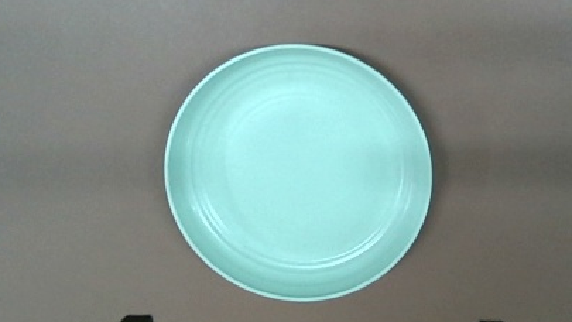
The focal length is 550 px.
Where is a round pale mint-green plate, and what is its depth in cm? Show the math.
Location: (297, 161)
Endpoints: (165, 172), (431, 172)
Span in the image = 431 - 165 = 266 px
True span ≈ 19.8 cm
Distance from the camera = focal length × true span / span in the image = 550 × 19.8 / 266 = 40.9 cm
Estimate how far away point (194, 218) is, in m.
0.425
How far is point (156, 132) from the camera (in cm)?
42.8
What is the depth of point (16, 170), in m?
0.437
